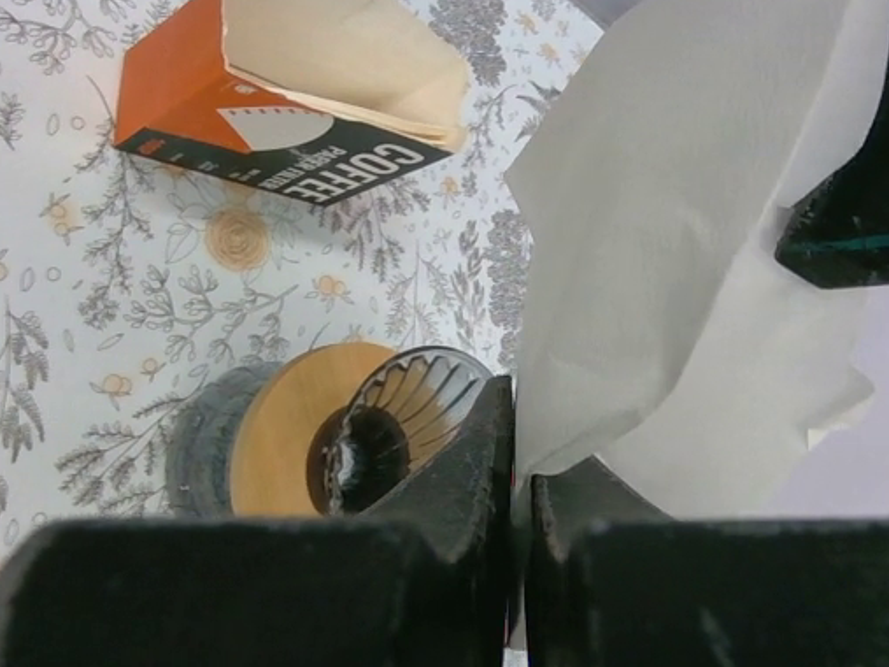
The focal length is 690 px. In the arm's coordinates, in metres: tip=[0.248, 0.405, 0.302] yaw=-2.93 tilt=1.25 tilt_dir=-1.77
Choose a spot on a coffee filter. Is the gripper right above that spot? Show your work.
Coffee filter: at (682, 241)
Spot straight below the gripper: (59, 416)
Offset right in the image ≈ -0.023 m (measured in the arm's xy plane; from this camera angle, the point appears right of the landing spot)
Offset up in the image ≈ 0.019 m
Image right, in the arm's axes = (cos(yaw), sin(yaw)) = (cos(-2.93), sin(-2.93)) = (-0.978, -0.210)
Image up, in the arm's axes = (-sin(yaw), cos(yaw)) = (0.210, -0.978)
Move = offset right × image right + offset up × image up = -0.023 × (-0.978, -0.210) + 0.019 × (0.210, -0.978) = (0.026, -0.014) m
New position = tip + move = (0.248, 0.405) + (0.026, -0.014) = (0.274, 0.391) m
Length of the move = √(0.026² + (-0.014)²) = 0.030 m
Lined up (within 0.02 m)? 0.030 ≥ 0.02, so no
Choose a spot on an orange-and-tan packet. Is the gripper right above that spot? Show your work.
Orange-and-tan packet: at (297, 81)
Spot straight below the gripper: (59, 416)
Offset right in the image ≈ 0.046 m
Offset up in the image ≈ 0.151 m
Image right, in the arm's axes = (cos(yaw), sin(yaw)) = (cos(-2.93), sin(-2.93)) = (-0.978, -0.210)
Image up, in the arm's axes = (-sin(yaw), cos(yaw)) = (0.210, -0.978)
Move = offset right × image right + offset up × image up = 0.046 × (-0.978, -0.210) + 0.151 × (0.210, -0.978) = (-0.013, -0.157) m
New position = tip + move = (0.248, 0.405) + (-0.013, -0.157) = (0.235, 0.248) m
Length of the move = √((-0.013)² + (-0.157)²) = 0.158 m
Lined up (within 0.02 m)? 0.158 ≥ 0.02, so no
